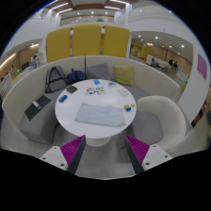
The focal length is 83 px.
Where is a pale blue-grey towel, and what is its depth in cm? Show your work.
Pixel: (100, 115)
Edge pixels: (77, 112), (124, 117)
Size in the image = √((124 - 77)² + (117 - 112)²) = 47 px
True size ≈ 39.0 cm
Depth = focal length · true size / size in the image = 83 · 39.0 / 47 = 68.9 cm
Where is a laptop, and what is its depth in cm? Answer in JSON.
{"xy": [36, 109], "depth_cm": 87.9}
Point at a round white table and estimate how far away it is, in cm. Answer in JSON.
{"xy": [72, 117], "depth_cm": 63.1}
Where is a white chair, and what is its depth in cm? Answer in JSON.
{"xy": [162, 115], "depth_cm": 88.3}
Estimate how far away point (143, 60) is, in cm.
570.2
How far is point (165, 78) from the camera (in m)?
1.06
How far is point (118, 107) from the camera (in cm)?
75.5
